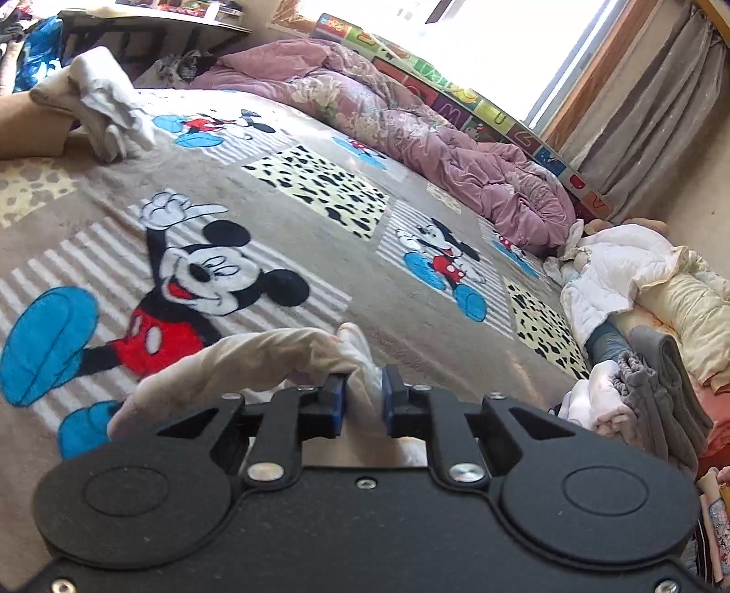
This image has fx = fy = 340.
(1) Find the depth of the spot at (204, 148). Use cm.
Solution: 54.2 cm, roughly.
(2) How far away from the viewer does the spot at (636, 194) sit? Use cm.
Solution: Around 132.5 cm.
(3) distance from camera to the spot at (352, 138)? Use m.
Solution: That's 1.115 m.
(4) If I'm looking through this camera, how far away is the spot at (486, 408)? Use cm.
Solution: 9.1 cm.
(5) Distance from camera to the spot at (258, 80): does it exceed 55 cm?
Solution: Yep.
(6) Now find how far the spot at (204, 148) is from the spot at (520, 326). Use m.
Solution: I'd say 0.709 m.
